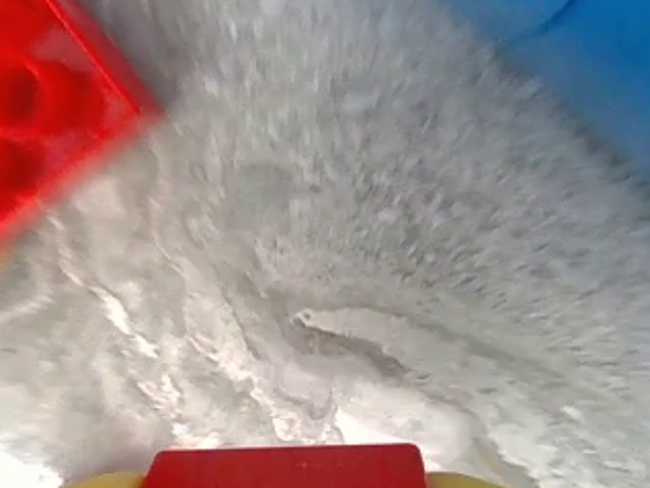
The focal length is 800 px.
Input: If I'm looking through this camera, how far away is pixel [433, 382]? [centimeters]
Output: 14.7
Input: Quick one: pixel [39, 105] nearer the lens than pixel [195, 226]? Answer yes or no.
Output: Yes.
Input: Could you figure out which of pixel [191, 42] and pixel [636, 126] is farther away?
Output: pixel [191, 42]
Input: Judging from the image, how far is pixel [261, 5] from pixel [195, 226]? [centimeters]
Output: 4.1
